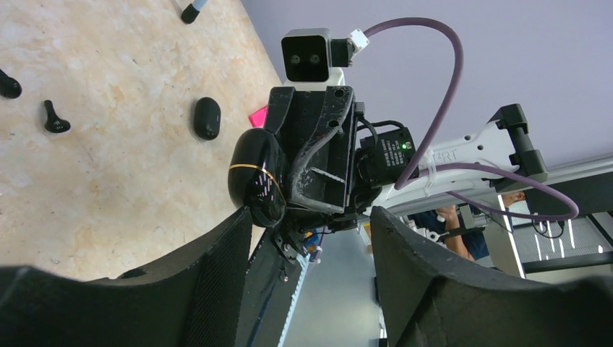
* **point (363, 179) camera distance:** 33 cm
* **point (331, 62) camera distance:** 28 cm
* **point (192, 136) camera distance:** 43 cm
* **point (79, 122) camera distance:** 30 cm
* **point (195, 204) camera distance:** 40 cm
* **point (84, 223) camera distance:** 28 cm
